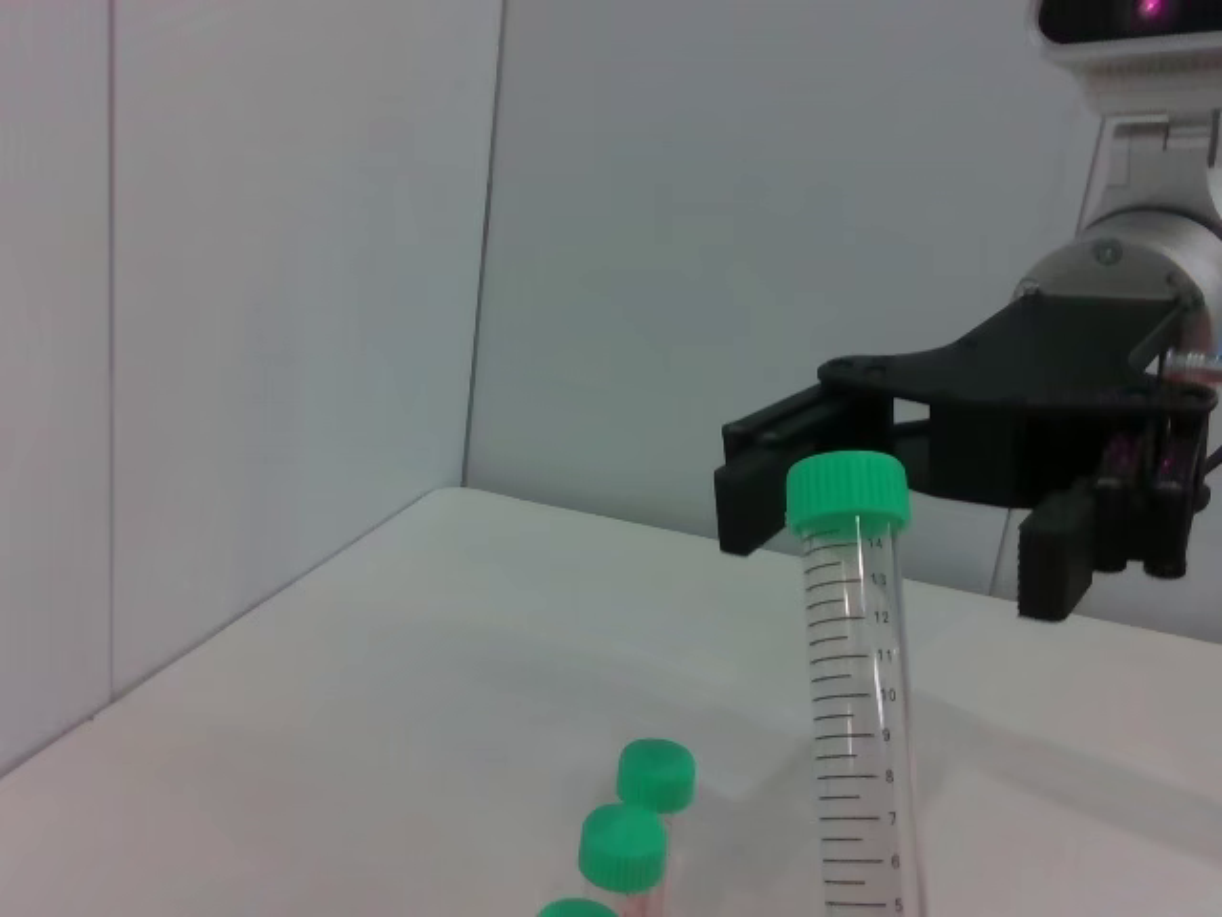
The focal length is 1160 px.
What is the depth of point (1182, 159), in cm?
34.2
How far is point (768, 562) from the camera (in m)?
0.802
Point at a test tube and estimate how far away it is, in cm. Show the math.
Location: (621, 858)
Edges: (578, 857), (666, 864)
Apparent size = √((666 − 578)² + (864 − 857)²) = 88 px
Actual size ≈ 2.1 cm
Depth = focal length × actual size ÷ apparent size = 1160 × 2.1 ÷ 88 = 27.7 cm
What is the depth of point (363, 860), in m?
0.440
